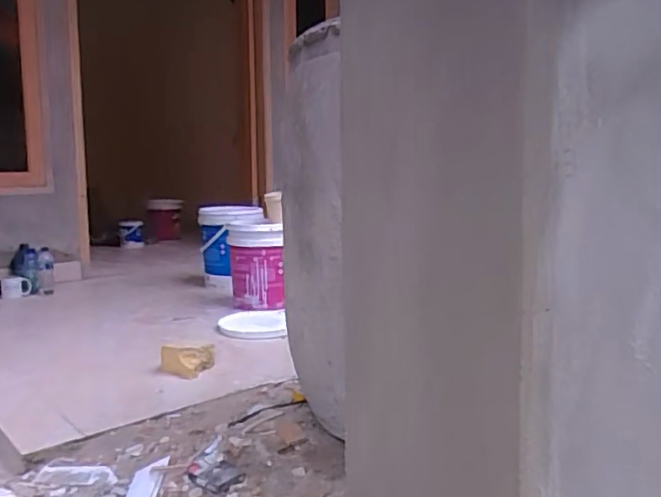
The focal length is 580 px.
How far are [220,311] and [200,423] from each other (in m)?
0.95

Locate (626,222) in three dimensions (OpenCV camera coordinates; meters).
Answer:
(0.115, -0.010, 0.227)

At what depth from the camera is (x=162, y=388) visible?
1414mm

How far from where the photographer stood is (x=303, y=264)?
1032 mm

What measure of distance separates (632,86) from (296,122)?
0.85 m

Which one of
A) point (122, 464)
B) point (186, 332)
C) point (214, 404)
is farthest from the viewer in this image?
point (186, 332)

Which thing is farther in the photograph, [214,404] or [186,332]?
[186,332]

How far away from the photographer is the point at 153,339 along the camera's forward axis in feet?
6.07

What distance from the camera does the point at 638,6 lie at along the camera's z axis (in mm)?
219

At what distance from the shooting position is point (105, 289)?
256.3cm

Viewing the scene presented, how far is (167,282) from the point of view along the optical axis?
2699 millimetres

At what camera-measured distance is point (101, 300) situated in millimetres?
2392

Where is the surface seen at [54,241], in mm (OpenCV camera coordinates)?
(-1247, -32, 2641)

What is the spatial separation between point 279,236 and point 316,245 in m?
1.09

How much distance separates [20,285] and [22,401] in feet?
3.64

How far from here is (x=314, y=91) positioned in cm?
98.3

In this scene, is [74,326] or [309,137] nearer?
[309,137]

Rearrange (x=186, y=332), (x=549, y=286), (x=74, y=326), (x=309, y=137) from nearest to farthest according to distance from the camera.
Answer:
(x=549, y=286)
(x=309, y=137)
(x=186, y=332)
(x=74, y=326)

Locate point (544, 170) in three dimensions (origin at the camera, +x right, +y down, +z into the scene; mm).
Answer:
(92, -34, 251)

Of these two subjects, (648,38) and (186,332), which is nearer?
(648,38)

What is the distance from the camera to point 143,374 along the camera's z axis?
1.52 meters

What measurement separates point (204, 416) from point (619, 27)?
1207 mm

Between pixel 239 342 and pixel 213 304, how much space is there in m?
0.54
